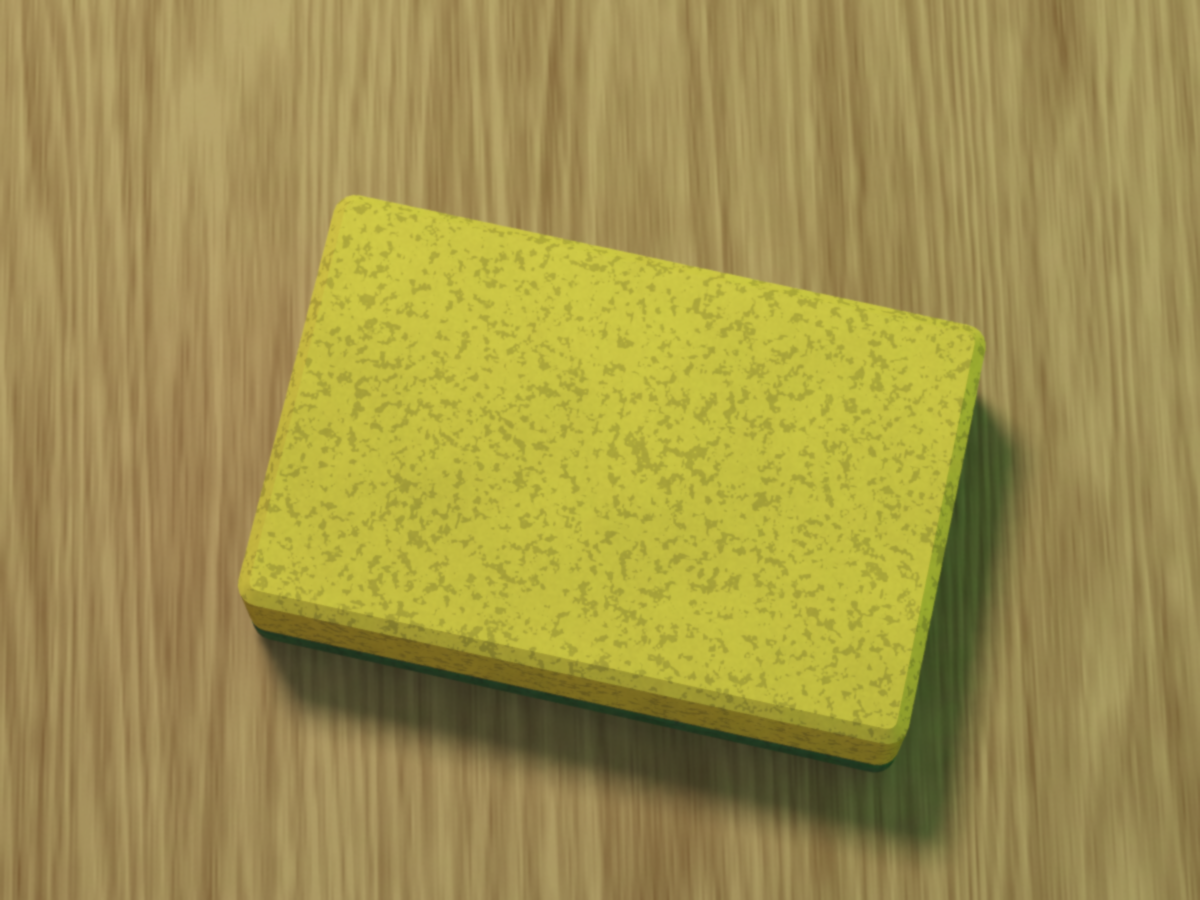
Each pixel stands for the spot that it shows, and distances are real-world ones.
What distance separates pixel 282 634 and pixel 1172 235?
164mm

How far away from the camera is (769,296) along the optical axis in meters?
0.57

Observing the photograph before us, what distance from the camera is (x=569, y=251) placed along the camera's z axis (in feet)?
1.87

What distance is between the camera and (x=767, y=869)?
57.1 centimetres

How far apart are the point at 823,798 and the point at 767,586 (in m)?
0.04

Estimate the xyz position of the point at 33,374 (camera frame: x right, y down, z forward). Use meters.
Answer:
(-0.095, -0.013, 0.593)

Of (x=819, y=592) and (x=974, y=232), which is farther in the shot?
(x=974, y=232)

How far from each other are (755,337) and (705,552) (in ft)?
0.12

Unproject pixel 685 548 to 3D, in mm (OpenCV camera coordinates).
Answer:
(13, 15, 557)

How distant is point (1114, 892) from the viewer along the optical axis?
57.0 centimetres

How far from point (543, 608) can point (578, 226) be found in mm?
78

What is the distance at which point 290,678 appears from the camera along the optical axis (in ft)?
1.90

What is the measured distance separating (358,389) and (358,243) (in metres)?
0.02

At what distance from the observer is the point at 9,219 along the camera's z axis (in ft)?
1.97

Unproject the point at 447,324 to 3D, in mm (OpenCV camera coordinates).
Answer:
(-24, -20, 567)

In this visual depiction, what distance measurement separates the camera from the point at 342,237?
570mm

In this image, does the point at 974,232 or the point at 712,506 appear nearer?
the point at 712,506

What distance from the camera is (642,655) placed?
552mm

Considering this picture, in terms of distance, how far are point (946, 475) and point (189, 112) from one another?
5.77 inches

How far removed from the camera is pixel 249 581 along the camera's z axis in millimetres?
555
